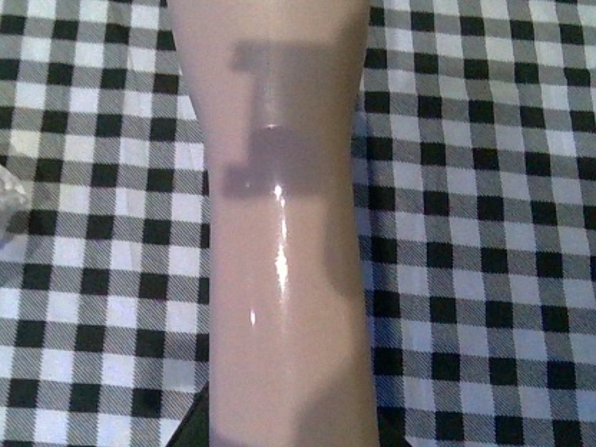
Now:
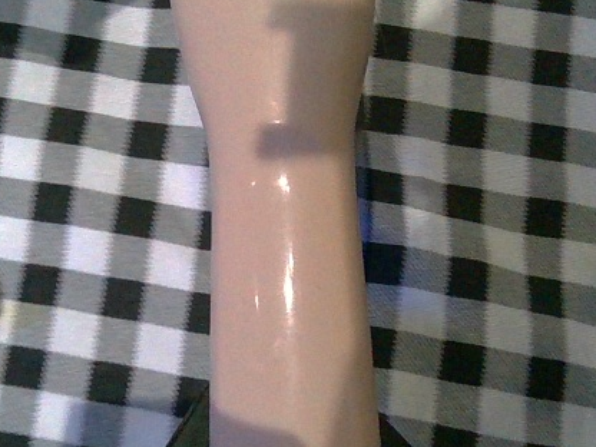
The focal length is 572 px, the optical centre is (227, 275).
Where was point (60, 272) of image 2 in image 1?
out of view
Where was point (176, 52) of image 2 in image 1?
[40, 326]
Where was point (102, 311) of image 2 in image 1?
out of view
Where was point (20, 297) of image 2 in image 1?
out of view
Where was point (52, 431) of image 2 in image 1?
out of view
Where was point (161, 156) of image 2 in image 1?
[32, 408]
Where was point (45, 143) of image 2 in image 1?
out of view
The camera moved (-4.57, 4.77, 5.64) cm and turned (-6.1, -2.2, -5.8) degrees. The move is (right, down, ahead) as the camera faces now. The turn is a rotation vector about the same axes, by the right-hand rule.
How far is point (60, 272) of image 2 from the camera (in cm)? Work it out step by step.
Same point in image 1: out of view, so can't triangulate
Depth ≈ 14.0 cm
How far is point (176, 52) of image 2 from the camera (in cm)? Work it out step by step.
Same point in image 1: (40, 326)
Lens distortion: small
Corrected for the turn = (40, 326) rotated by (6.1, 2.2, 5.8) degrees = (63, 247)
Disparity in y = 247 − 52 = 195 px
Pixels from centre = 247 − 275 = -28 px
Depth = (focal length × move down − pixels from centre × move ahead) / disparity = (572 × 4.77 − (-28) × 5.64) / 195 = (2728.44 − (-157.92)) / 195 = 2886.36 / 195 = 14.8 cm
